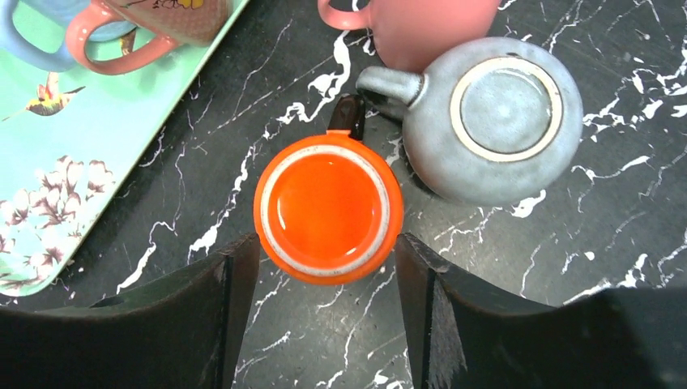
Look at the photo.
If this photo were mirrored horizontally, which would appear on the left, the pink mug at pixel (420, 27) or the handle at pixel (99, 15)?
the pink mug
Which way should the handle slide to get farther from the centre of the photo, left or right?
left
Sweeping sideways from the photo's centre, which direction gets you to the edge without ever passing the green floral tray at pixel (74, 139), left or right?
right
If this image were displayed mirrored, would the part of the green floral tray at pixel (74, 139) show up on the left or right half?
right
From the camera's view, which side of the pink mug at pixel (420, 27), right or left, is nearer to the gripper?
left
